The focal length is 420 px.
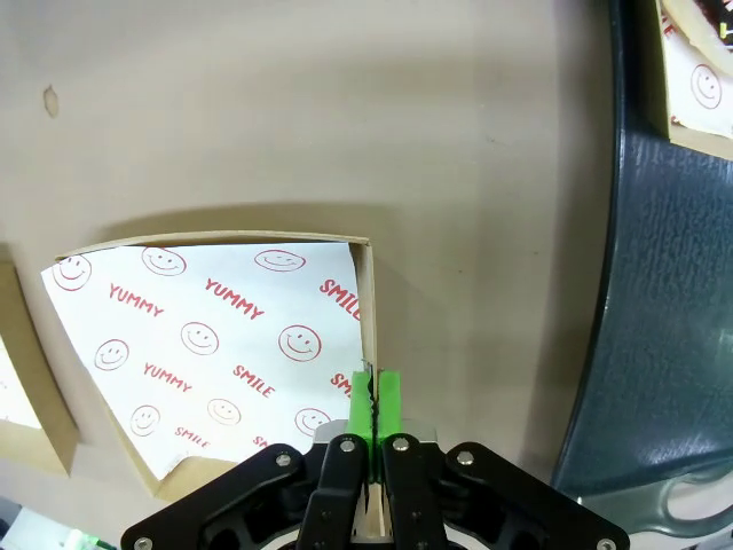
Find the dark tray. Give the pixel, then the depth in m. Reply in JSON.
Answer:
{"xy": [663, 285], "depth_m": 0.143}

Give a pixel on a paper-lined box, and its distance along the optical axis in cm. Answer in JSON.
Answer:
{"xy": [218, 331], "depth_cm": 16.8}

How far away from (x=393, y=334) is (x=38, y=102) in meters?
0.195

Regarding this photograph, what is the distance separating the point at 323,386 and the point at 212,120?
11.7 centimetres

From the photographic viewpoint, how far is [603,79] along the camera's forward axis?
0.382 feet

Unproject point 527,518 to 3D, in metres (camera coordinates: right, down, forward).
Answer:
(0.034, 0.051, 0.077)

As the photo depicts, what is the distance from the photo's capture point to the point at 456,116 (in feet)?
0.425

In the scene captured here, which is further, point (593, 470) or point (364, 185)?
point (593, 470)

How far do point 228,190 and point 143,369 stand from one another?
0.306 feet

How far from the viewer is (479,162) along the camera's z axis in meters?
0.135

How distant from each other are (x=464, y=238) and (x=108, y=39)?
0.165 m

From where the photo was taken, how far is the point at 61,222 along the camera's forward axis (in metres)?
0.156

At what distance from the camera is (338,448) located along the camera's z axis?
104 mm

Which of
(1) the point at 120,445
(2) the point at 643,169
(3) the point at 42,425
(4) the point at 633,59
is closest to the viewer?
(4) the point at 633,59

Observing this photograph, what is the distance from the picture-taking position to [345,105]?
13.1cm

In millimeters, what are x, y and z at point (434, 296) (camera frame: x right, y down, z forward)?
(24, 4, 156)

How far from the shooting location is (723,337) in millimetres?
150

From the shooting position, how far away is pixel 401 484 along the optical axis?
88 millimetres

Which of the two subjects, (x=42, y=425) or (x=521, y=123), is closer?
(x=521, y=123)
